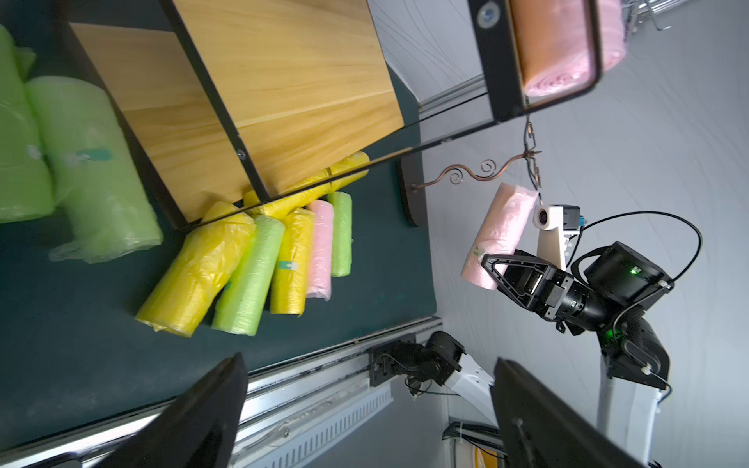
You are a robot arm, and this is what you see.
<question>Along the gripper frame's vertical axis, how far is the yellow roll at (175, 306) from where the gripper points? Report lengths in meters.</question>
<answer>down by 0.089 meters</answer>
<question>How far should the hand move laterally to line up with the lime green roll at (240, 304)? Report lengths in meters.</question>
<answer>left by 0.151 meters</answer>
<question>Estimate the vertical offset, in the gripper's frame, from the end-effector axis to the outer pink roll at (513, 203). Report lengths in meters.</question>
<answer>down by 0.045 meters</answer>
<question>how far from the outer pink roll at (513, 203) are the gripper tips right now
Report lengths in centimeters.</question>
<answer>~32.8 centimeters</answer>
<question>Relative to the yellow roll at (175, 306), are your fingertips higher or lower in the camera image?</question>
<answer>lower</answer>
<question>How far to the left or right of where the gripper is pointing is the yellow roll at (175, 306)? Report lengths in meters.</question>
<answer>left by 0.186 meters</answer>
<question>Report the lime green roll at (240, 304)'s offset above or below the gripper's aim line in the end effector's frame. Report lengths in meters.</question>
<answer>down by 0.125 meters</answer>
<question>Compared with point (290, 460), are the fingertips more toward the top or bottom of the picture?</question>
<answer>top</answer>
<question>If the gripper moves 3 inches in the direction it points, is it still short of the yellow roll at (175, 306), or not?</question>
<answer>yes</answer>
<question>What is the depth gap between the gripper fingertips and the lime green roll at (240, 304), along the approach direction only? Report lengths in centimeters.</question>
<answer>~17.1 centimeters</answer>
